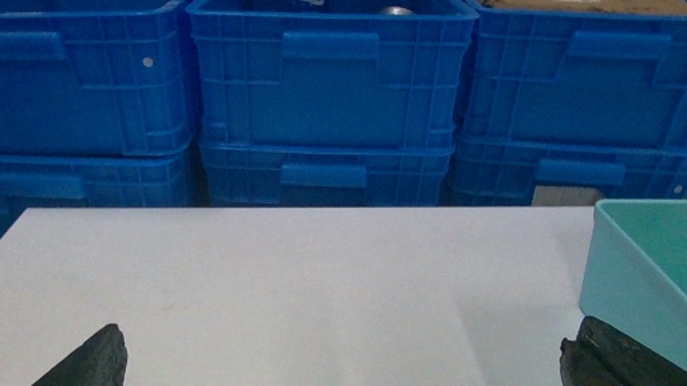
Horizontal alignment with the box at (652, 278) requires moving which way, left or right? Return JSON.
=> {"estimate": "right"}
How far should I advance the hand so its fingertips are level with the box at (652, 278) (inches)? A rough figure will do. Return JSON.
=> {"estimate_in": 8}
